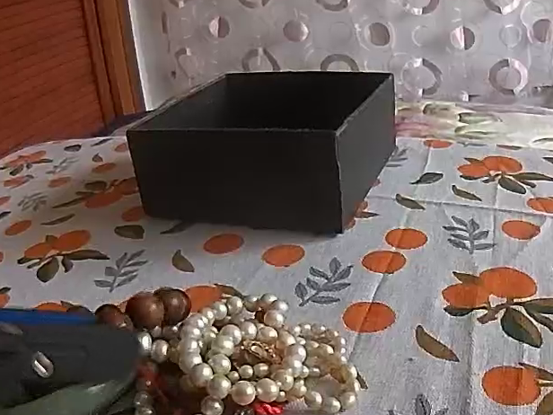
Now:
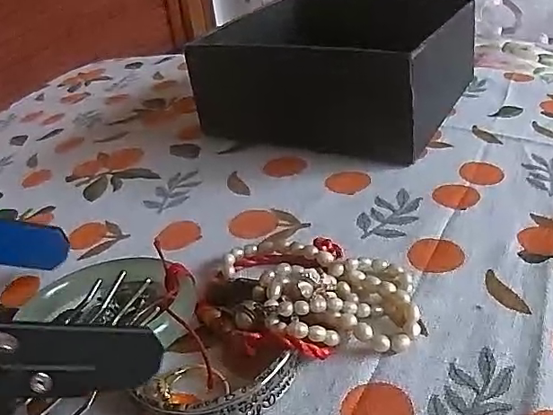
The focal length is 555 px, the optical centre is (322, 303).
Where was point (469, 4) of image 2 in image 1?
[389, 76]
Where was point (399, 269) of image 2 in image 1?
[334, 333]
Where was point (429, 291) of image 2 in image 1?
[365, 349]
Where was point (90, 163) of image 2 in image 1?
[39, 245]
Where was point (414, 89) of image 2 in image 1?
[340, 164]
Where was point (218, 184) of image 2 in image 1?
[163, 263]
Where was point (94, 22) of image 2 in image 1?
[28, 100]
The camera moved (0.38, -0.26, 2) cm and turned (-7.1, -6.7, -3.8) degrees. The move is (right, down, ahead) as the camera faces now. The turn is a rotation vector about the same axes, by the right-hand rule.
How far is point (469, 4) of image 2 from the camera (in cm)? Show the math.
In image 1: (389, 76)
Lens distortion: too large to triangulate
Estimated depth ≈ 28.1 cm
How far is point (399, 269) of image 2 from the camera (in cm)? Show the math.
In image 1: (334, 333)
Lens distortion: small
Corrected for the turn = (334, 333) rotated by (7.1, 6.7, 3.8) degrees = (400, 267)
Disparity in y = 267 - 269 = -2 px, too small to triangulate
Estimated depth ≈ 19.6 cm
